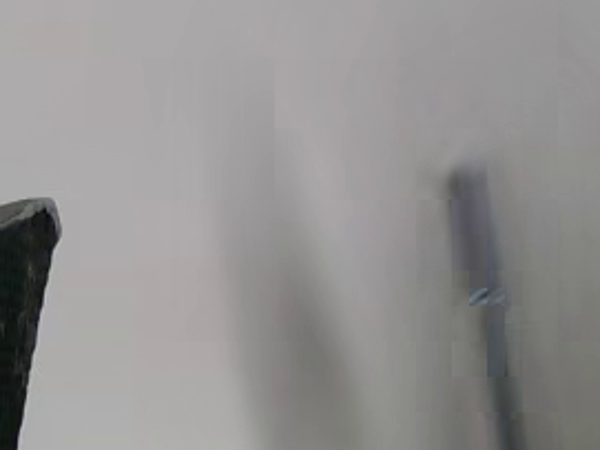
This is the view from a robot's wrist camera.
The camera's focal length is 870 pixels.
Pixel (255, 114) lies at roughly 8.5 in from the camera.
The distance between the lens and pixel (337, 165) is 8.4 in.
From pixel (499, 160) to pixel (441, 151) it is 0.6 in.
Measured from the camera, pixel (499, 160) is 8.4 in away.
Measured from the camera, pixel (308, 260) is 8.0 in away.
